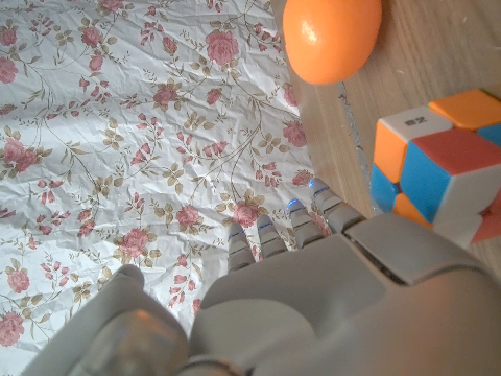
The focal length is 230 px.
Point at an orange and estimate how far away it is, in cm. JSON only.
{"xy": [333, 37], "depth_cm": 15.9}
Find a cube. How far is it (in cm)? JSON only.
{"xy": [469, 161], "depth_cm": 8.8}
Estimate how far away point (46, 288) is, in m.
0.51
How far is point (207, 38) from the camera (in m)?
0.58
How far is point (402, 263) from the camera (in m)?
0.06
